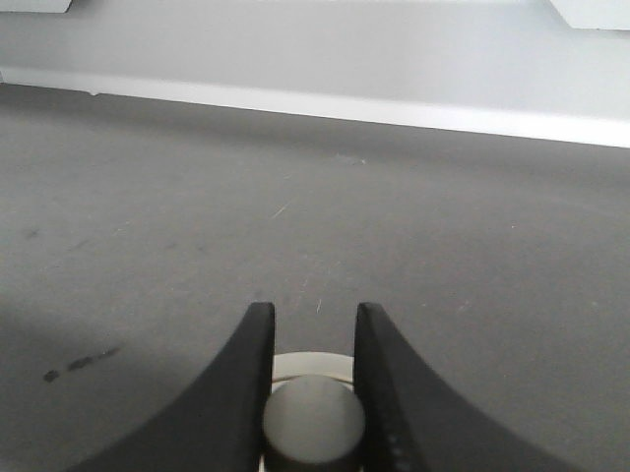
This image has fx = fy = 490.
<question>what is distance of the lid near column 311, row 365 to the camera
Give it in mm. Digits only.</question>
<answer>214</answer>
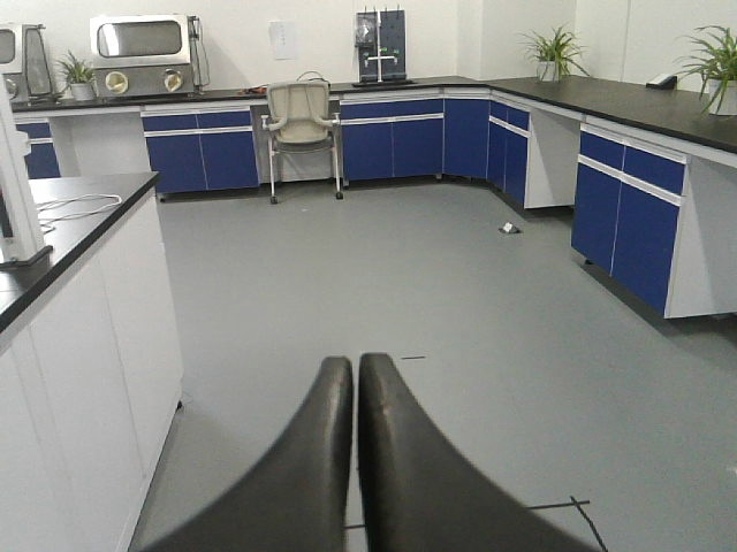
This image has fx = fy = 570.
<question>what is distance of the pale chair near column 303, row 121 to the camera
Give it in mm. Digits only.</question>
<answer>3957</answer>
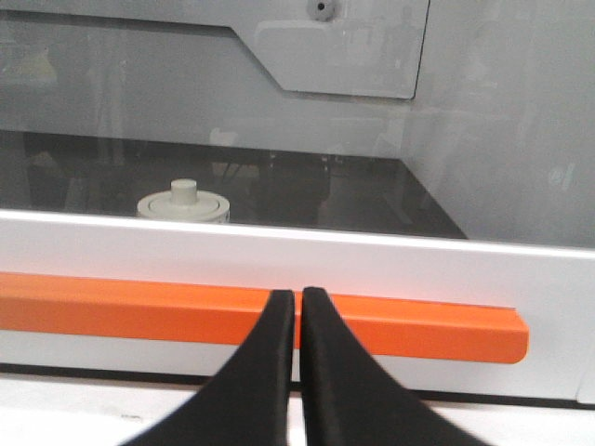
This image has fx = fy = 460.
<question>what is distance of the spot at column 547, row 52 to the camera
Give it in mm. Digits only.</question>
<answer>460</answer>
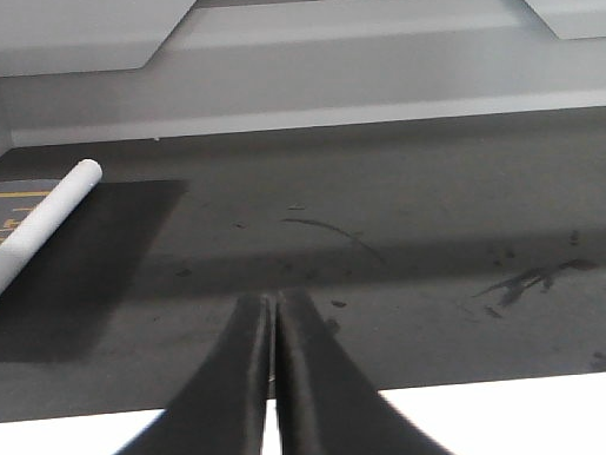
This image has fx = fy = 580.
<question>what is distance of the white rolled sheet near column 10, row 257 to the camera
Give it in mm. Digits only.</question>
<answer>545</answer>
